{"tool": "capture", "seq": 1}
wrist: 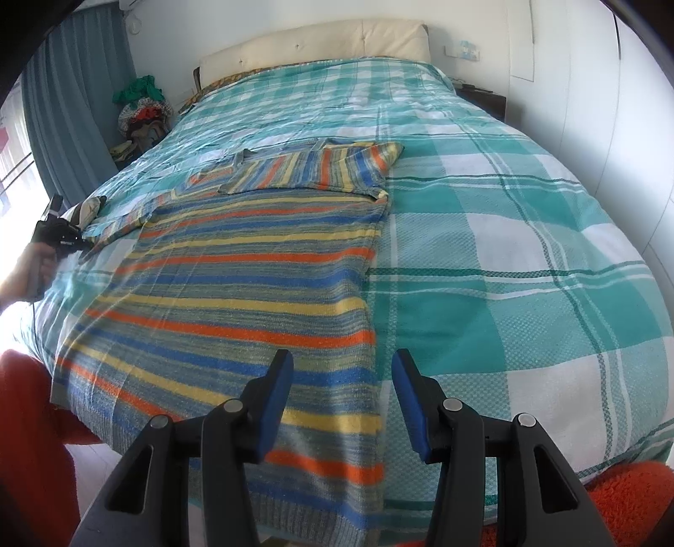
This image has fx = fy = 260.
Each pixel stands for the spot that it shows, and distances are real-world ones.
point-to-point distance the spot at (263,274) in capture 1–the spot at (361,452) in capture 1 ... 6.2 inches
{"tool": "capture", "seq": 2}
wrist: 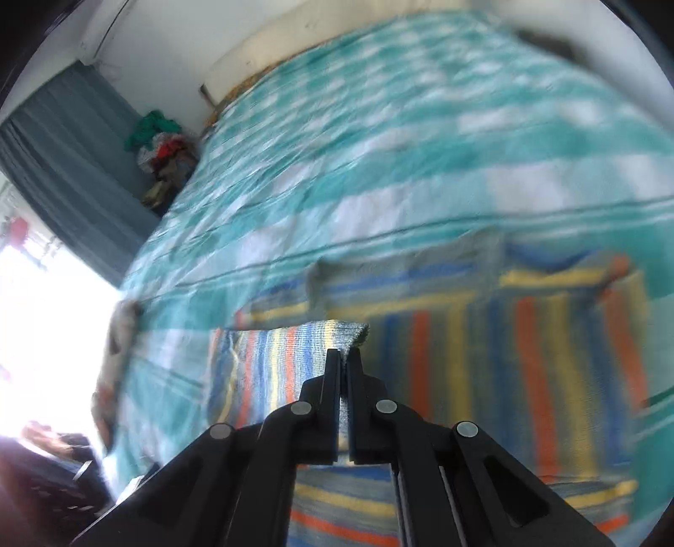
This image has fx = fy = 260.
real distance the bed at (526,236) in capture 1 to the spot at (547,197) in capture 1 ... 4.2 inches
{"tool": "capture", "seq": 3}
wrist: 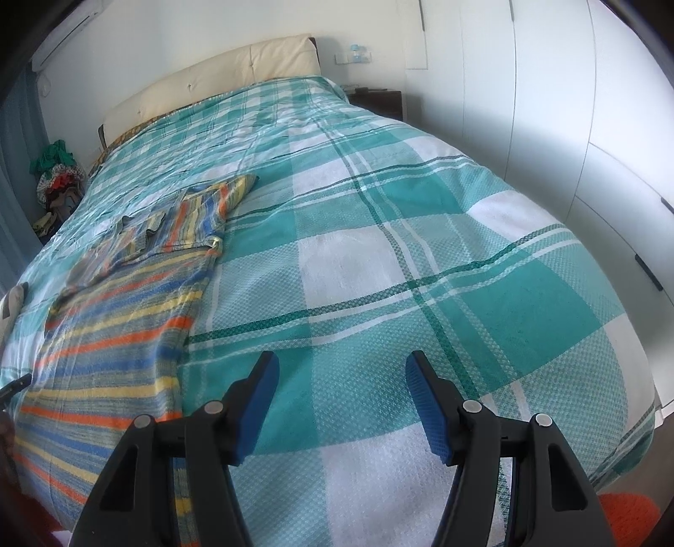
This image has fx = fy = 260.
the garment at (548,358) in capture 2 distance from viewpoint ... 4.6 inches
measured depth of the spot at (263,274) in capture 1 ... 8.3 inches
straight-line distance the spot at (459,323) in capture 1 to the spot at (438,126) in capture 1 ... 18.1 inches
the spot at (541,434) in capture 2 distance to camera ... 3.8 inches
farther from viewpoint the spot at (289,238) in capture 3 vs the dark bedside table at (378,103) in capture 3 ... The dark bedside table at (378,103) in capture 3
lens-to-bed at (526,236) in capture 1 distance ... 7.9 inches
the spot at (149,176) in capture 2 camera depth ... 60.7 inches
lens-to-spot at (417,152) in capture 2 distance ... 11.0 inches
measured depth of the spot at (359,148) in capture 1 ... 14.2 inches
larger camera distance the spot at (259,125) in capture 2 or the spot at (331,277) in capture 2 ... The spot at (259,125) in capture 2
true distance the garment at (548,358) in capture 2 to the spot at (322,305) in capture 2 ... 7.2 inches
